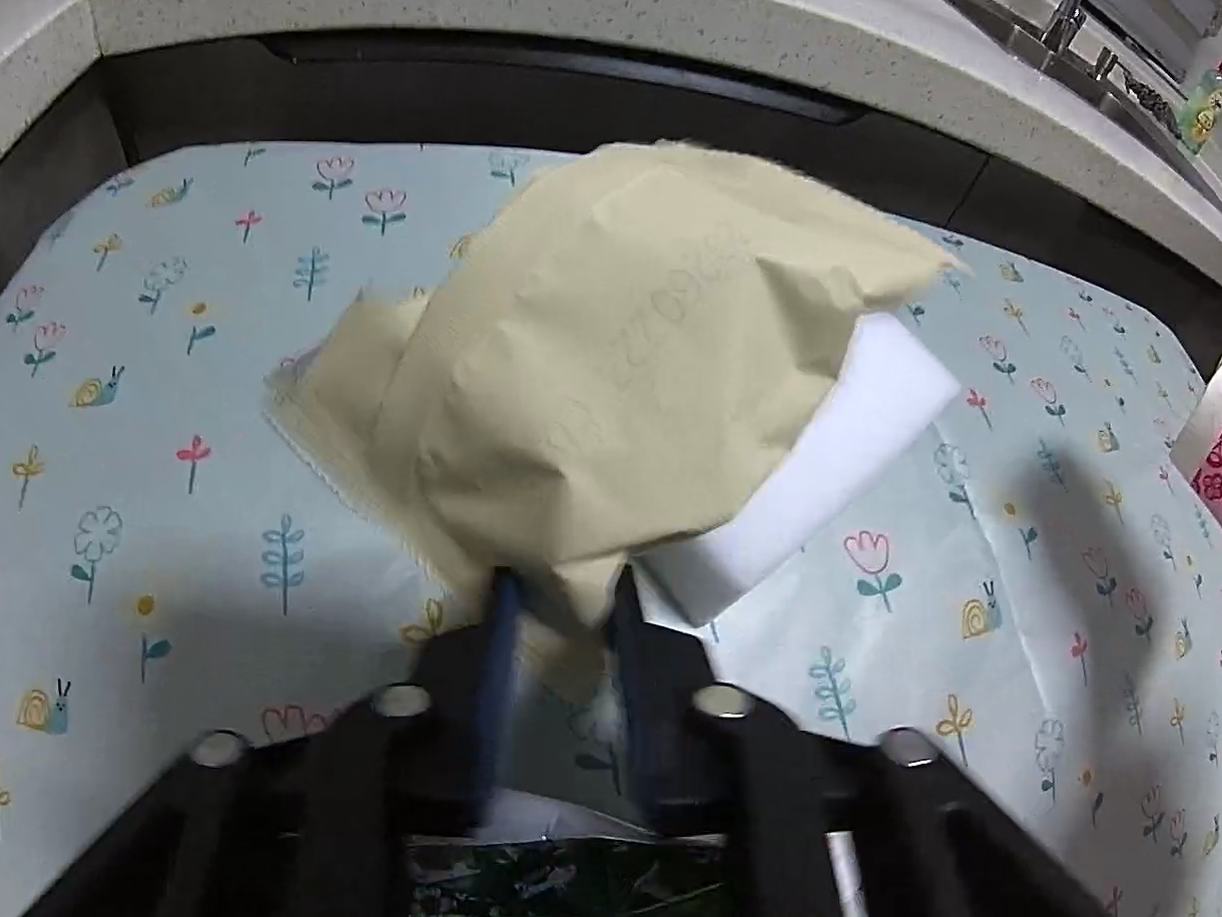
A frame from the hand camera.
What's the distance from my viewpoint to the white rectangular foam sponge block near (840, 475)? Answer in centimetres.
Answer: 12.8
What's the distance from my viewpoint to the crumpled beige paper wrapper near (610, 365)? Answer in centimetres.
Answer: 9.8
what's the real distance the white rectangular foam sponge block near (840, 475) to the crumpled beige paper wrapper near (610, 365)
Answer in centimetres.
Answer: 6.6
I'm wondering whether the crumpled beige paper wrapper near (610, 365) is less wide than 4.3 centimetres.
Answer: nope
